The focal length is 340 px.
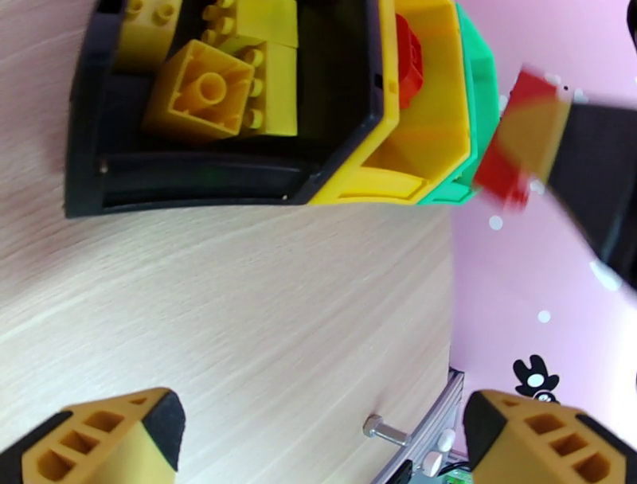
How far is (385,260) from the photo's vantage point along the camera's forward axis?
0.30m

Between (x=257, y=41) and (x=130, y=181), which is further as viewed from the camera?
(x=257, y=41)

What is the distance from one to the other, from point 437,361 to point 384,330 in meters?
0.19

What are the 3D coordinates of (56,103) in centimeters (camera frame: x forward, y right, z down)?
(9.7, -11.6, -6.4)

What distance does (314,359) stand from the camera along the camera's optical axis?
242mm

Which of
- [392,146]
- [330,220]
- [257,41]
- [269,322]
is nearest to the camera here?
[257,41]

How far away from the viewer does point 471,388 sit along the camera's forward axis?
57.5 centimetres

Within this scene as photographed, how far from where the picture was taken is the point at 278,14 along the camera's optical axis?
13.7 centimetres

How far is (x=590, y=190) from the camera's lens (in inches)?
3.22

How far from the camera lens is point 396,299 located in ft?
1.06

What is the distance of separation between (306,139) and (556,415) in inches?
6.03

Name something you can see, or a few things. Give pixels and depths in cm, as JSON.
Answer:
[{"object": "worktop", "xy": [239, 302], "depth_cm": 18.8}, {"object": "black bin", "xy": [199, 187], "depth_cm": 12.3}]

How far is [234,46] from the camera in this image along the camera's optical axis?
0.14m

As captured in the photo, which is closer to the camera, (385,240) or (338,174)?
(338,174)

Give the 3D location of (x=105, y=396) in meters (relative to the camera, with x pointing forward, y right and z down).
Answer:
(0.128, -0.109, 0.074)

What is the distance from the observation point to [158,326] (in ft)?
0.50

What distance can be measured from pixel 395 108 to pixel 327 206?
104 mm

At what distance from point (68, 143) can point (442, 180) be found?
0.783 feet
